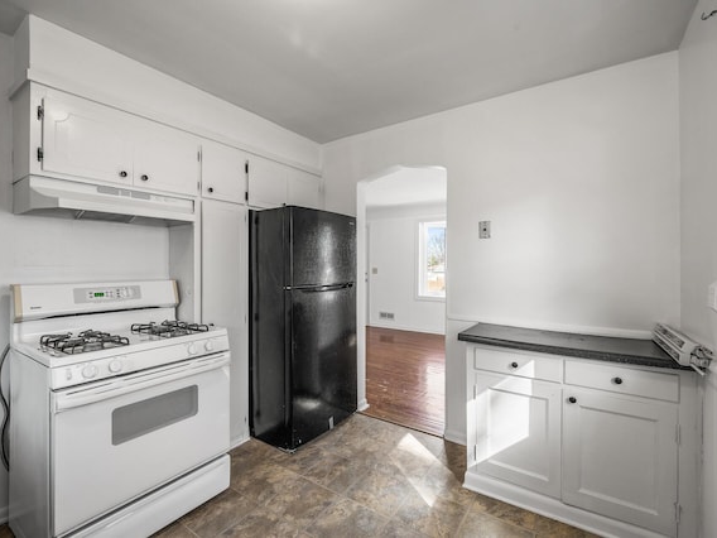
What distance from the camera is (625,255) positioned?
2051mm

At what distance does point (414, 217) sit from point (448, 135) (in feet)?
13.3

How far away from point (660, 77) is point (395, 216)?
16.6ft

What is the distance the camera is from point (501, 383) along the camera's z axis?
1.94 meters

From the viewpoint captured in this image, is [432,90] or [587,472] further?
[432,90]

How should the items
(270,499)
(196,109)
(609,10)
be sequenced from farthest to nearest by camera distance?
1. (196,109)
2. (270,499)
3. (609,10)

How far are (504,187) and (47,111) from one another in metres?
2.65

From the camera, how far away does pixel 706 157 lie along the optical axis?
1513 millimetres

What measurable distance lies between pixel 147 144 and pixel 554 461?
2876 mm

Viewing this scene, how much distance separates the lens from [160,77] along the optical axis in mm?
2179

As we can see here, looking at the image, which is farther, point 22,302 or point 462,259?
point 462,259

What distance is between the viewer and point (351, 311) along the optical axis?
3002 mm

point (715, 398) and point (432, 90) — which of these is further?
point (432, 90)

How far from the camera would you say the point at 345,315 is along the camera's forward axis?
2.91 m

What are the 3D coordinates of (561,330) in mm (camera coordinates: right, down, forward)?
(1292, 391, 2222)

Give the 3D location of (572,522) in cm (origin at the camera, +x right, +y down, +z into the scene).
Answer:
(107, 126, 174)

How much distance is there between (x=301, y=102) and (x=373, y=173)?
0.84 m

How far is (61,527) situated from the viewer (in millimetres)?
1365

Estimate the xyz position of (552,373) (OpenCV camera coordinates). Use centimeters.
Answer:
(101, 54, 181)

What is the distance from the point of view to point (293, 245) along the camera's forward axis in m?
2.41

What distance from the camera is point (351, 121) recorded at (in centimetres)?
290

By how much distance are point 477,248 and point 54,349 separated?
8.14 feet

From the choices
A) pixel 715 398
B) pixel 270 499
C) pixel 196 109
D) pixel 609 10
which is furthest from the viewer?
pixel 196 109
